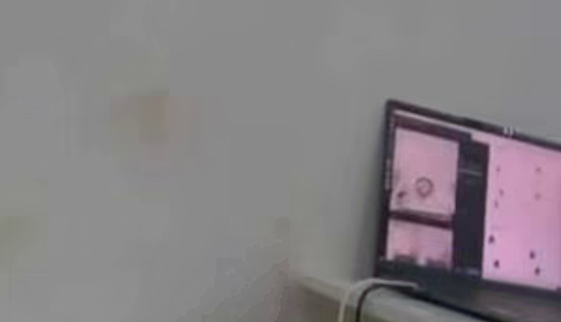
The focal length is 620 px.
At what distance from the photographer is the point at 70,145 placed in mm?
732

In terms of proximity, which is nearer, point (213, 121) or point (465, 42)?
point (213, 121)

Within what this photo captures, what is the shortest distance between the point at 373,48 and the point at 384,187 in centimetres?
20.0

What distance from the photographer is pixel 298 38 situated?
879 mm

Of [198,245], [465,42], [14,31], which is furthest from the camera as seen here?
[465,42]

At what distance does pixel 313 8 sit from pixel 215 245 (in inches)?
13.89

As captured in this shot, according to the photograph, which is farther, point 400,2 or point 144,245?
point 400,2

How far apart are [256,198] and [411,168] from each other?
234mm

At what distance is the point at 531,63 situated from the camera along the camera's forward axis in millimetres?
1063

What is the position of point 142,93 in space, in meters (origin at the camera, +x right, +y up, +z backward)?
(-0.175, 0.086, -0.776)

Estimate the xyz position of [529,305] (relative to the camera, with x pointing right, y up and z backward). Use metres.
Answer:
(0.305, -0.182, -0.818)

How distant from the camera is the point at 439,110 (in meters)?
0.98

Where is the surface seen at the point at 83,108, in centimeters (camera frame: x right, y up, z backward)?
(-24.1, 6.6, -74.2)

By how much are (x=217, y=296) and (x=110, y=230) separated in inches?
6.68

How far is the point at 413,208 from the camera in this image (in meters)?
0.91

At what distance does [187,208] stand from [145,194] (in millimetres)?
58

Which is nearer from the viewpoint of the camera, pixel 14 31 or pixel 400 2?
pixel 14 31

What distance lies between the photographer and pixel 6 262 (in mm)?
691

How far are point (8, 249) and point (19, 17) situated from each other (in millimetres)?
277

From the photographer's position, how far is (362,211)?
0.92m

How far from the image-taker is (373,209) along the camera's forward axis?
0.92 metres

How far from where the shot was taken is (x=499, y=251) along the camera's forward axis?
3.169ft

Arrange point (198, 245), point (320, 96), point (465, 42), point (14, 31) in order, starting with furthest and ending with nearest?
point (465, 42)
point (320, 96)
point (198, 245)
point (14, 31)
